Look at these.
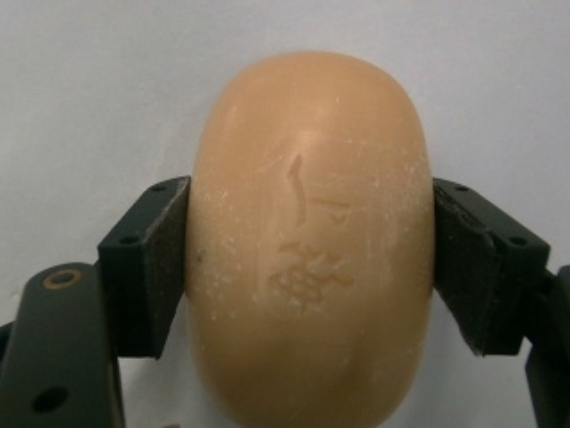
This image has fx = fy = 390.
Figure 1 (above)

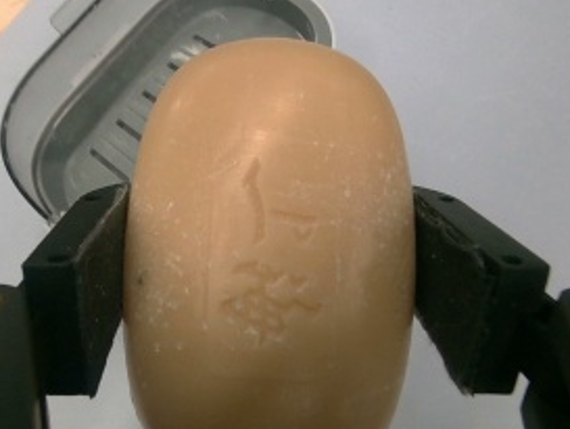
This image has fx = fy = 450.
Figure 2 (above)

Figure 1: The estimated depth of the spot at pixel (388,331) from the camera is 0.082 m.
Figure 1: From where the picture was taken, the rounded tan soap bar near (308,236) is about 0.078 m away.
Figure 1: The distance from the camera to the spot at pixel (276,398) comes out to 0.080 m.
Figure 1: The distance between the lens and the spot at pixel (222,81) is 0.117 m.
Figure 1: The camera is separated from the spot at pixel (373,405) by 0.084 m.
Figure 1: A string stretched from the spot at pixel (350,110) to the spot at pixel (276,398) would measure 0.064 m.
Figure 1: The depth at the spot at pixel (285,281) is 0.077 m.
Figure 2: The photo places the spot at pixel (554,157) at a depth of 0.211 m.
